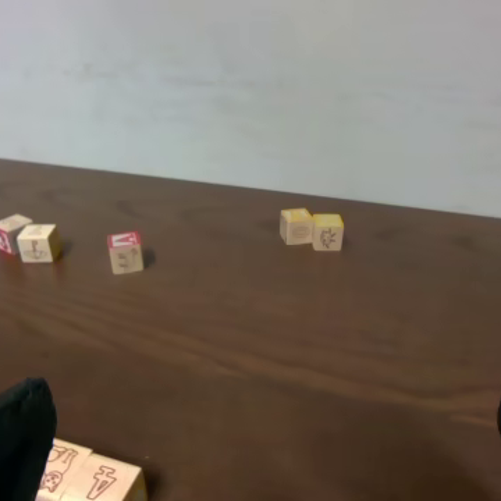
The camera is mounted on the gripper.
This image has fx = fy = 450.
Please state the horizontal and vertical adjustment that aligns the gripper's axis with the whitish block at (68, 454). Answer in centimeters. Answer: The gripper should go 10.6 cm to the left and 12.7 cm down.
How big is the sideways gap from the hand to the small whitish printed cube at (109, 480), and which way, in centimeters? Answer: Estimate: 8.0 cm to the left.
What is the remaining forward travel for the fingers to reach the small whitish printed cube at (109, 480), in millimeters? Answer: 84 mm from the fingertips.
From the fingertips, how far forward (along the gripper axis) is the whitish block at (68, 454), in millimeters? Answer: 98 mm in the pointing direction.
